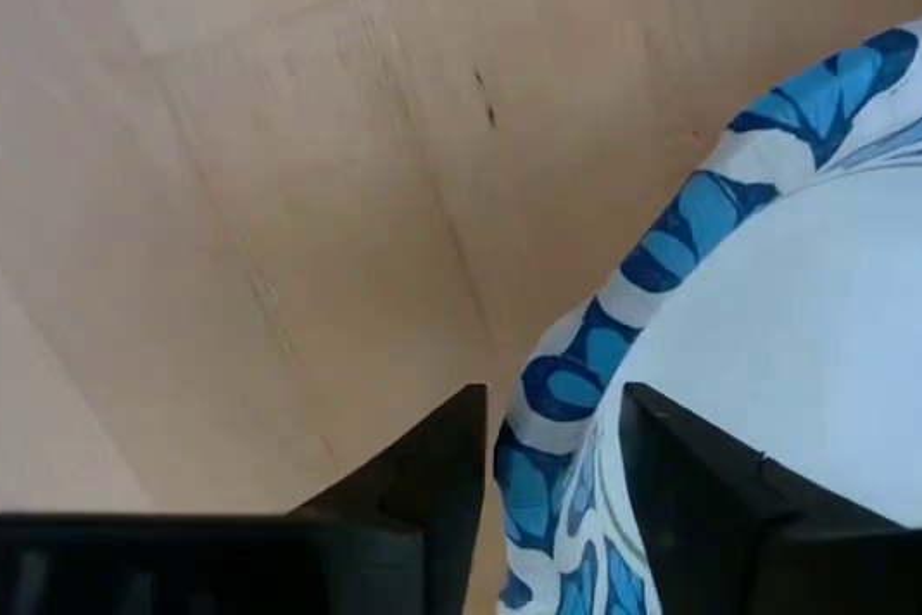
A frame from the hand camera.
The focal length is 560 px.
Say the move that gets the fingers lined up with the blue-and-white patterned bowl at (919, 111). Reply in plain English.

To aim the arm at the blue-and-white patterned bowl, jog it 52mm to the right and 55mm up.

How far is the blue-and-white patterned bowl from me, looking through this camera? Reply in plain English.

The camera is separated from the blue-and-white patterned bowl by 83mm.

